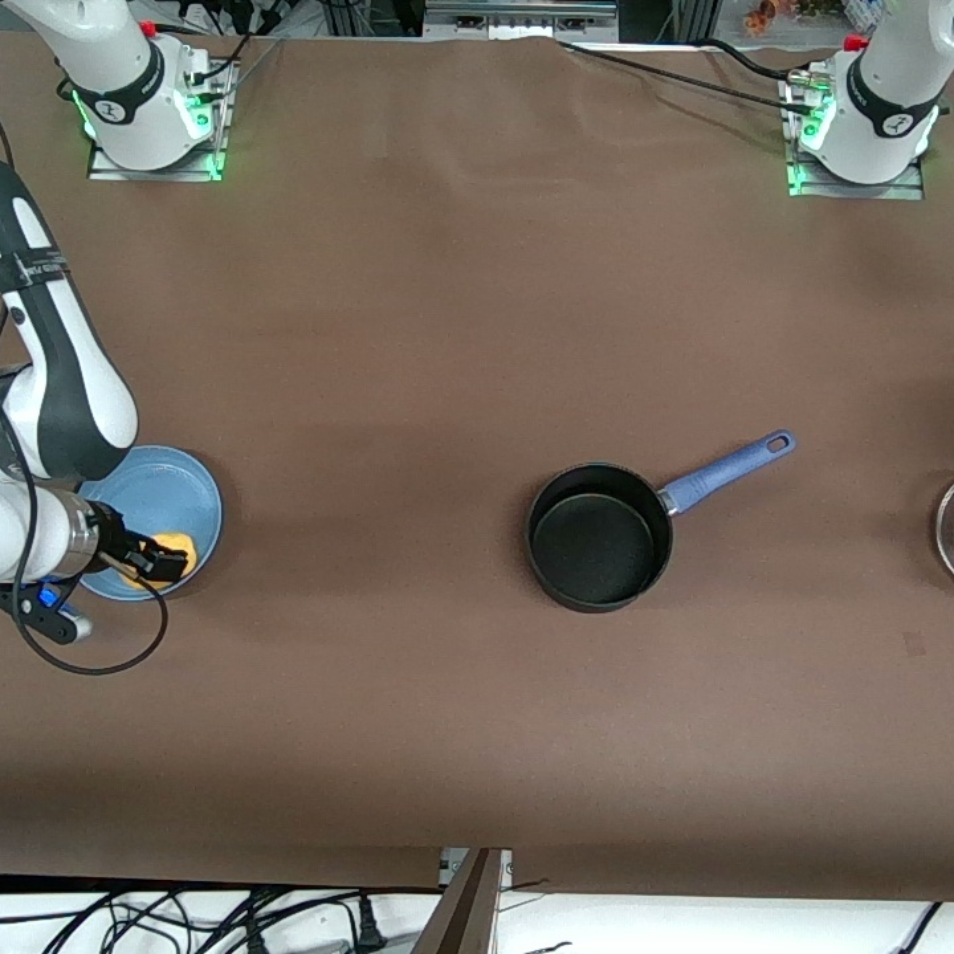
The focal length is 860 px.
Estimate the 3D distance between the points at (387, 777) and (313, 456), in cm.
40.7
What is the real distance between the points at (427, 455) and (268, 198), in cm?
46.2
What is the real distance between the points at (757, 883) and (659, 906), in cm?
11.2
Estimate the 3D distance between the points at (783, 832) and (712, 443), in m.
0.47
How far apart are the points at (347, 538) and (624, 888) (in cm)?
51.7
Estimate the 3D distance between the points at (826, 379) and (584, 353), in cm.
32.1
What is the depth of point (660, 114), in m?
1.28
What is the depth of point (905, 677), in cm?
102.9
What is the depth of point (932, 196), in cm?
124.3
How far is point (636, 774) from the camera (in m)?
0.99
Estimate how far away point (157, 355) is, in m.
1.16
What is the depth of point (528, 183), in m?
1.24
